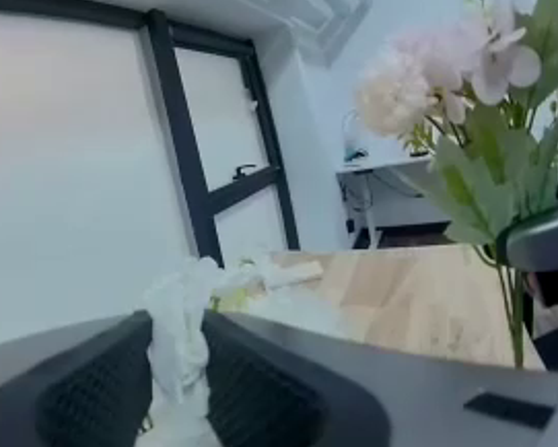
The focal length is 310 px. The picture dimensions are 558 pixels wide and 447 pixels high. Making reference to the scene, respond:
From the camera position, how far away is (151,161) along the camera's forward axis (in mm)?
1149

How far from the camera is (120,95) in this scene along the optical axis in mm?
1002

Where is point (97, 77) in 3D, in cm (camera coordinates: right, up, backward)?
(-63.5, 52.6, -90.3)

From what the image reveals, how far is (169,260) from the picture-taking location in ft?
4.070

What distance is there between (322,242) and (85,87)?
1.750 meters

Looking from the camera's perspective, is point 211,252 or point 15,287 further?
point 211,252

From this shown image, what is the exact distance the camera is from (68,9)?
28.43 inches

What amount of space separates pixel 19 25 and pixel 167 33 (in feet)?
2.136

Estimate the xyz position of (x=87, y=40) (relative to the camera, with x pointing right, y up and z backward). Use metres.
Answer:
(-0.670, 0.670, -0.852)

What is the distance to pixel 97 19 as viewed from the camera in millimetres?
857

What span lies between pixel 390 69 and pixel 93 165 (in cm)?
100.6

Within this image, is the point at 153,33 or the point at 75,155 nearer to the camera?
the point at 75,155

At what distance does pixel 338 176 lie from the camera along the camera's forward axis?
2412 mm

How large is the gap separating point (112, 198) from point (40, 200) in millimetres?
273

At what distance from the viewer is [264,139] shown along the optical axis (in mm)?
2022

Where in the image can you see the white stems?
(182, 423)

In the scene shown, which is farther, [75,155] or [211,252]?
[211,252]

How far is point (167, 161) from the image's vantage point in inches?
48.77
